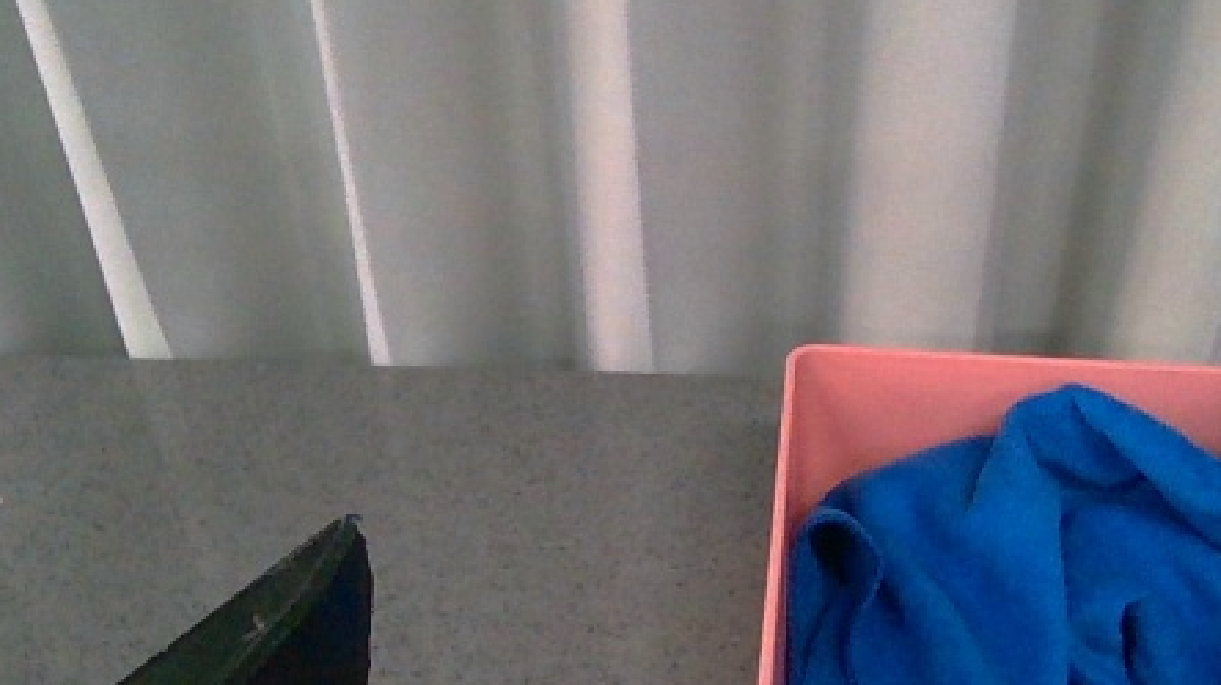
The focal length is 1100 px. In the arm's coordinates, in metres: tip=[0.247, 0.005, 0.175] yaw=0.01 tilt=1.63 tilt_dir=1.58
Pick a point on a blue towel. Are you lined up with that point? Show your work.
Blue towel: pixel (1062, 598)
Going straight down, the gripper lands: below the image
Error right in the image ≈ 0.121 m
Error up in the image ≈ 0.253 m
Image right, in the arm's axes = (cos(yaw), sin(yaw)) = (cos(0.01), sin(0.01)) = (1.000, 0.010)
Image up, in the arm's axes = (-sin(yaw), cos(yaw)) = (-0.010, 1.000)
Move = error right · image right + error up · image up = 0.121 · (1.000, 0.010) + 0.253 · (-0.010, 1.000) = (0.118, 0.254) m
Goal = tip + move = (0.247, 0.005) + (0.118, 0.254) = (0.365, 0.259) m
Distance to move = √(0.118² + 0.254²) = 0.280 m
Lined up (within 0.02 m)? 0.280 ≥ 0.02, so no
